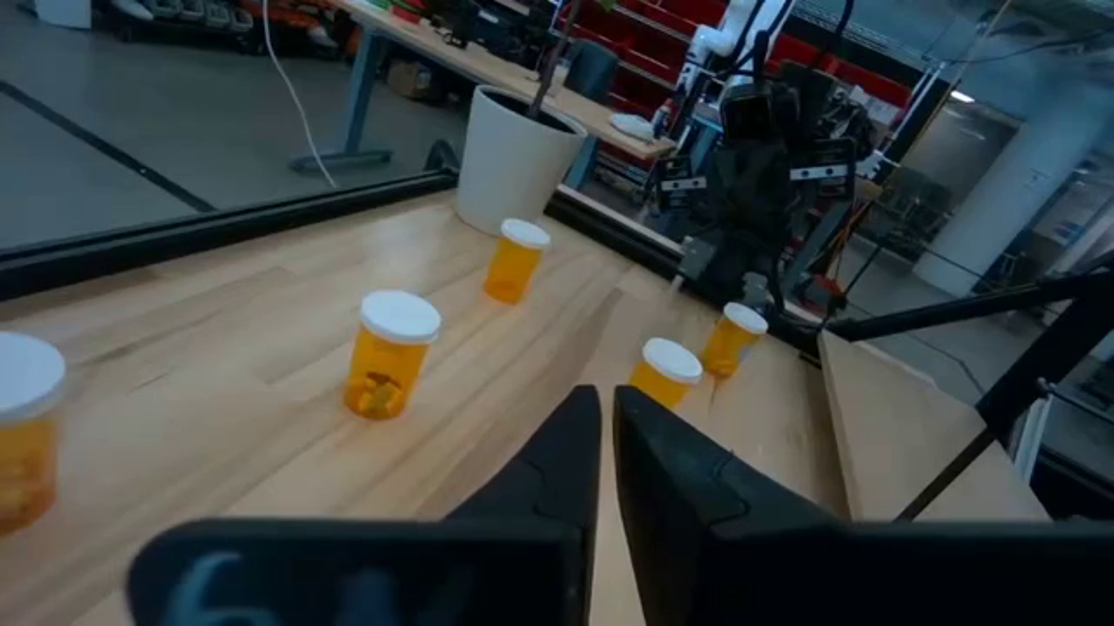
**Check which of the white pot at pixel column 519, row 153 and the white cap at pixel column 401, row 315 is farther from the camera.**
white pot

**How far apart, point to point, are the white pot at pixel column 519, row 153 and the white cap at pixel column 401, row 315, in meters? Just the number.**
0.327

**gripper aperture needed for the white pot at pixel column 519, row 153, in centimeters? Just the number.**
10.7

